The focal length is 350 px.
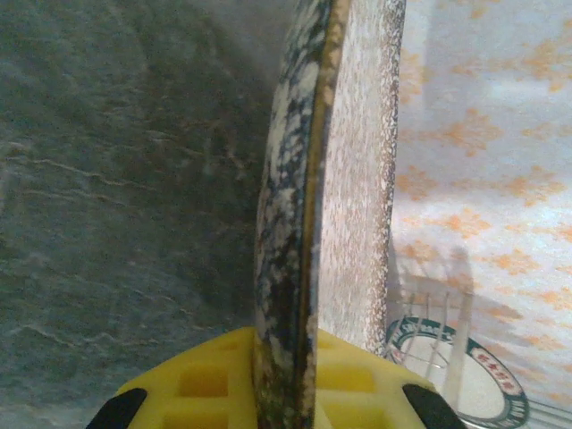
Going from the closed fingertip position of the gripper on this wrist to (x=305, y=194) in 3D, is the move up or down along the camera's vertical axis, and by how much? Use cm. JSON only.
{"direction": "up", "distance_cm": 3.8}

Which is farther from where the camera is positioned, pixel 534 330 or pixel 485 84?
pixel 534 330

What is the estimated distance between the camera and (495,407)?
410mm

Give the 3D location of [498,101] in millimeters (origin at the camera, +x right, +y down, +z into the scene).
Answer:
(201, -106, 323)

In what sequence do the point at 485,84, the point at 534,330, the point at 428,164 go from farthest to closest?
1. the point at 534,330
2. the point at 428,164
3. the point at 485,84

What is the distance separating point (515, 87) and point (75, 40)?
34.2cm

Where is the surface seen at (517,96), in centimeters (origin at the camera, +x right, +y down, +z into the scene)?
(21.3, -10.7, 31.3)

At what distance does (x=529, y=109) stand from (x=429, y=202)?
158 millimetres

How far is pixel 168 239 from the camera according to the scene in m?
0.151

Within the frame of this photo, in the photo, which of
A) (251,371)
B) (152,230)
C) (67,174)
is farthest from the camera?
(152,230)

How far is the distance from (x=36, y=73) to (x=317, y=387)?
4.49 inches

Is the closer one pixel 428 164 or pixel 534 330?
pixel 428 164

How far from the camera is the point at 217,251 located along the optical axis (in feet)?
0.589

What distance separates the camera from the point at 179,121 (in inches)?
5.90

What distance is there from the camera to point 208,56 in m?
0.161

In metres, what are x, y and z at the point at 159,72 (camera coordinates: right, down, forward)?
(-0.049, -0.057, 0.139)

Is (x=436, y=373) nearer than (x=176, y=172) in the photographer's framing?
No

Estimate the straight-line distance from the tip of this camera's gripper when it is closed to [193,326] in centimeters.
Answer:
9.0

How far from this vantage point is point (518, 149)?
1.148ft

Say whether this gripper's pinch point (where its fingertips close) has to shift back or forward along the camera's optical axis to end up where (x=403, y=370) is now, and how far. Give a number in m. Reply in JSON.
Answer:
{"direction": "back", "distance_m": 0.026}

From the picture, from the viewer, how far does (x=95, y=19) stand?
11.5cm

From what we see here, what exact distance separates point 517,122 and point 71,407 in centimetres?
39.5

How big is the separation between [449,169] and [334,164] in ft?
1.077

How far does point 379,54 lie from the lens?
0.168 m

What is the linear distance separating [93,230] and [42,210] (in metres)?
0.018

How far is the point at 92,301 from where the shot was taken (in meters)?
0.123

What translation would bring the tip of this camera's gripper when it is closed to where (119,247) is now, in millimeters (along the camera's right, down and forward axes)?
(-62, -23, 37)
